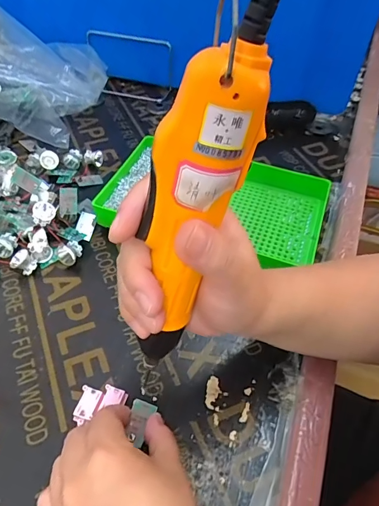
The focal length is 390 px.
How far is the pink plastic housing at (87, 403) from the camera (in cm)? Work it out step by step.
Opposite edges: (92, 388), (78, 426)
Real size across the line of sight ~ 3.3 cm
Size in pixels = sqrt((92 - 78)**2 + (426 - 388)**2) = 40 px
Depth = focal length * real size / size in pixels = 390 * 3.3 / 40 = 32.2 cm
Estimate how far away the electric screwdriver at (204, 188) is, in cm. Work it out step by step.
Opposite edges: (265, 44), (145, 356)
Real size across the line of sight ~ 17.5 cm
Size in pixels = sqrt((265 - 145)**2 + (356 - 44)**2) = 334 px
Depth = focal length * real size / size in pixels = 390 * 17.5 / 334 = 20.4 cm
